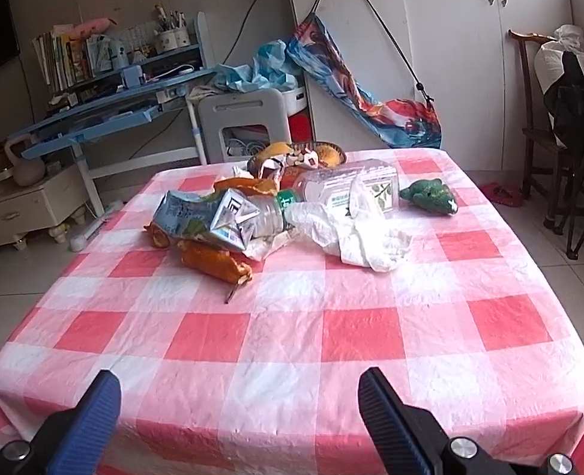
Can you tell me whether the point at (310, 190) or the point at (54, 468) is closer to the camera?
The point at (54, 468).

Given 0.49 m, is the point at (247, 294) nearer the camera than that? Answer yes or no.
Yes.

Estimate, in the real 3D scene, the distance from the point at (215, 281) to the point at (310, 190).
0.127 m.

Looking at this photo, what's the depth of the point at (522, 282)?
0.269 m.

am i right that the point at (328, 295) is further from camera than the point at (22, 116)
Answer yes or no.
No.

What depth does the camera see the point at (215, 281) at?
0.330 m.

How far are the point at (328, 295) and the point at (54, 468) from each other?
0.251 m.

